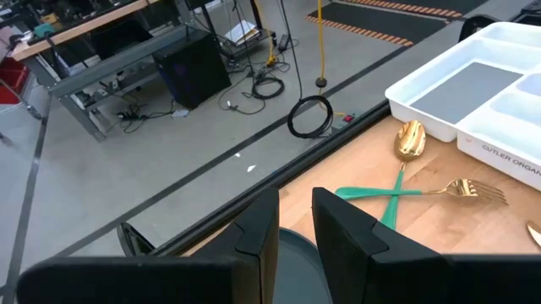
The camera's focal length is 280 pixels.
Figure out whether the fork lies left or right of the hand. right
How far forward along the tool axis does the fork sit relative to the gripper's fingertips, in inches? 7.8
